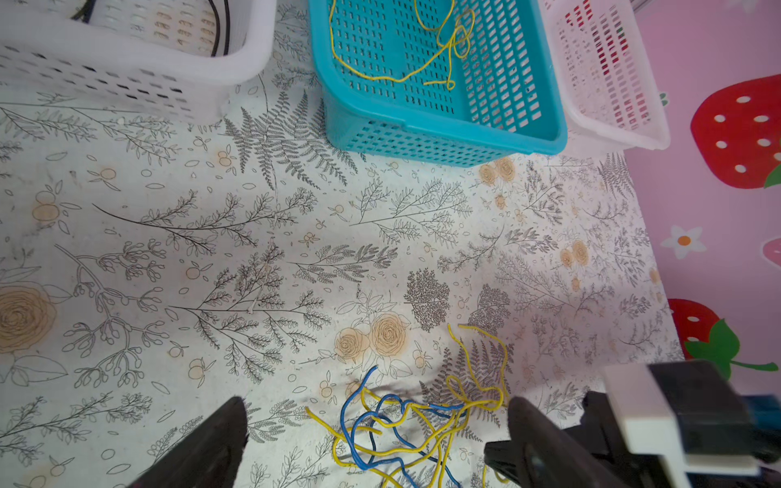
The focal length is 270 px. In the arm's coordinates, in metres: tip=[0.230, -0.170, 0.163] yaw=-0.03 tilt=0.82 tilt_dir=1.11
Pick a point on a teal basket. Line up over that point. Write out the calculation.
Teal basket: at (500, 116)
Where the gripper would land: (300, 368)
Gap right in the image ≈ 0.208 m
Gap up in the image ≈ 0.262 m
Image right, in the arm's axes = (cos(yaw), sin(yaw)) = (cos(-0.03), sin(-0.03)) = (1.000, -0.030)
Image up, in the arm's axes = (-sin(yaw), cos(yaw)) = (0.030, 1.000)
Move = gap right * image right + gap up * image up = 0.208 * (1.000, -0.030) + 0.262 * (0.030, 1.000) = (0.216, 0.256) m
Target = tip + move = (0.230, -0.170) + (0.216, 0.256) = (0.446, 0.086) m
Length of the move = sqrt(0.216^2 + 0.256^2) = 0.335 m
Lined up already (within 0.02 m)? 0.335 >= 0.02, so no
